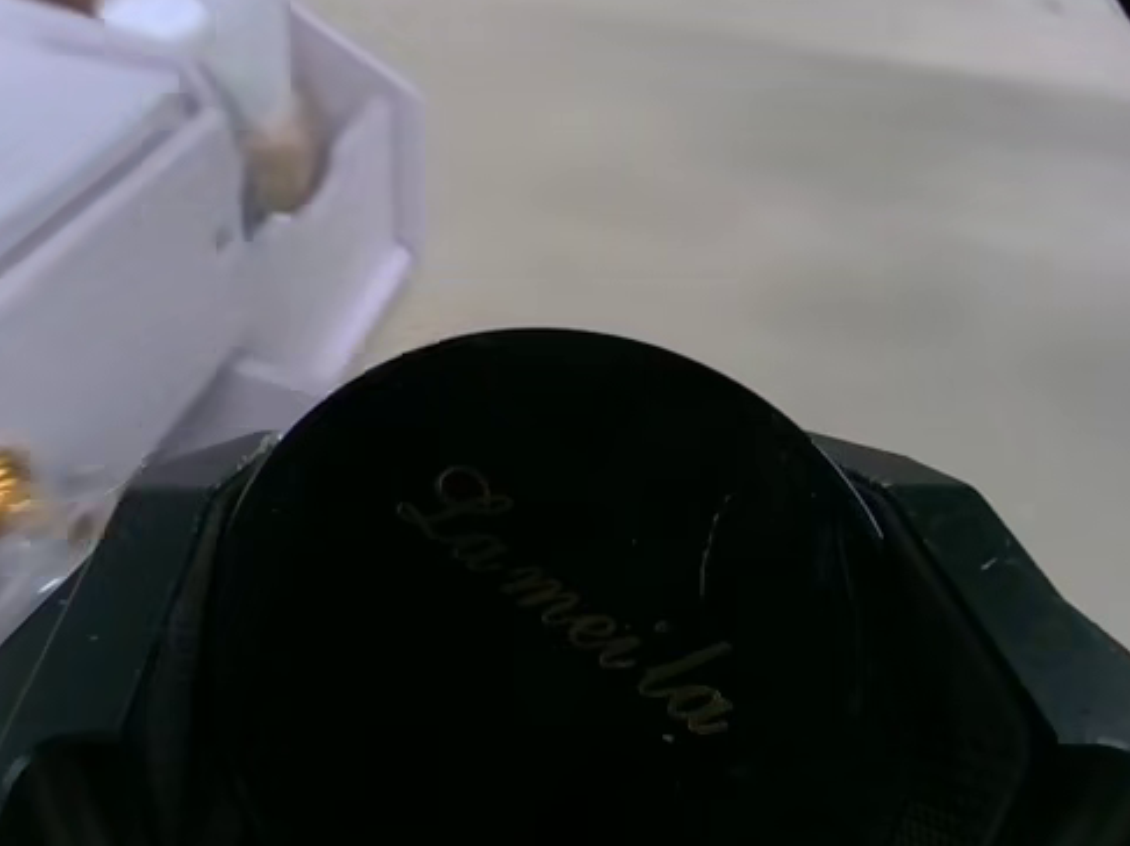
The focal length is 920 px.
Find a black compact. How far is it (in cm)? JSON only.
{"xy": [556, 651], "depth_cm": 7.0}
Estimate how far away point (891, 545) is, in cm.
7.0
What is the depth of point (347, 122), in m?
0.287
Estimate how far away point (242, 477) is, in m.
0.076
